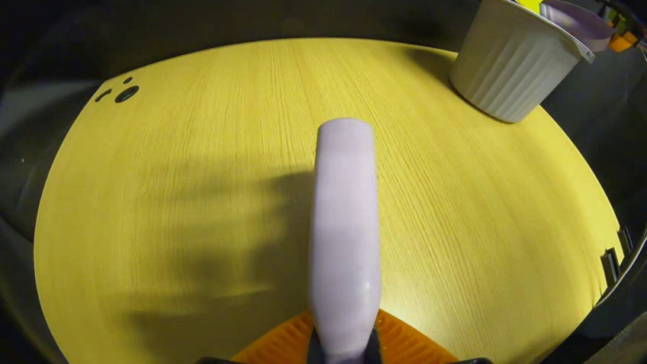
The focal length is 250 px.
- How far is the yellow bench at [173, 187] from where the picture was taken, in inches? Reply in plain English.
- The range from the camera to the yellow bench at [173, 187] is 9 inches.
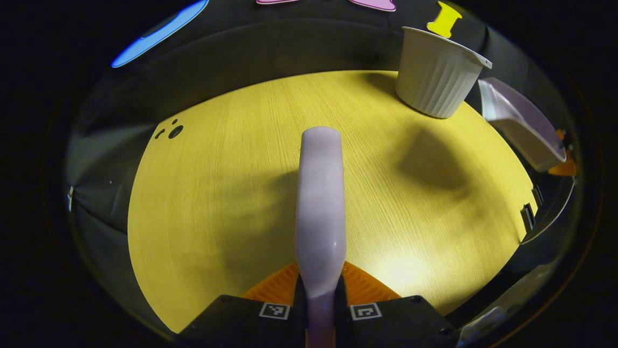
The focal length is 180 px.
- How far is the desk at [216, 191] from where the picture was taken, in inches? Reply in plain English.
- The range from the camera to the desk at [216, 191] is 10 inches.
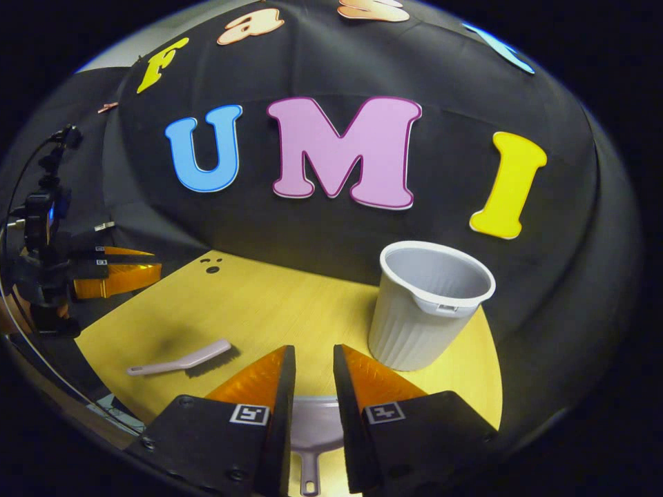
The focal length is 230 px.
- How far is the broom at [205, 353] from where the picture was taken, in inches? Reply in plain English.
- The range from the camera to the broom at [205, 353] is 14 inches.
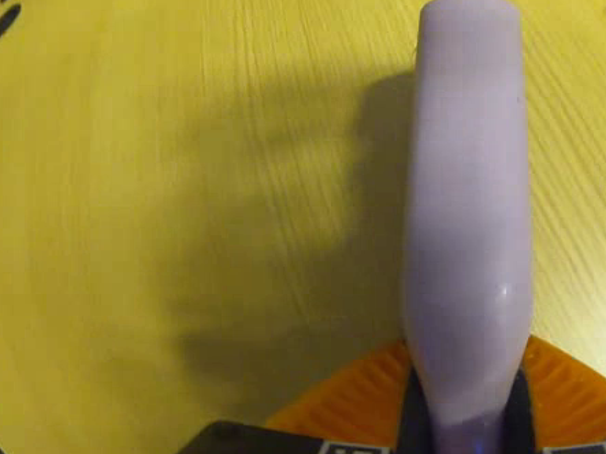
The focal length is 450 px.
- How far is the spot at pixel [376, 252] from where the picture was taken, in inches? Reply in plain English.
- The range from the camera to the spot at pixel [376, 252] is 7 inches.
